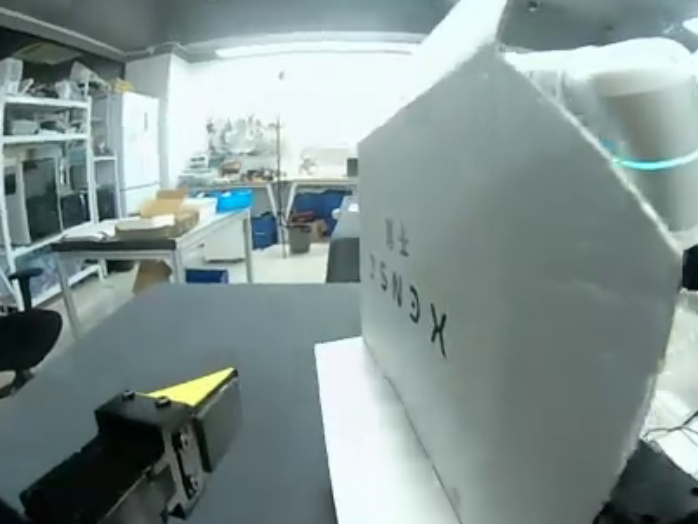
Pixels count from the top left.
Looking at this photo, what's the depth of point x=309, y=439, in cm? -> Looks like 35.0 cm.
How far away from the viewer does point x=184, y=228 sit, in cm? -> Depth: 141.5 cm.
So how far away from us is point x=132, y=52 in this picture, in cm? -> Maybe 355.8 cm.
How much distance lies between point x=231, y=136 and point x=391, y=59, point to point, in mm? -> 2373 mm or so.
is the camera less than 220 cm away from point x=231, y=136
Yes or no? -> no
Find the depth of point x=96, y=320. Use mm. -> Point x=96, y=320 sits about 2211 mm away.
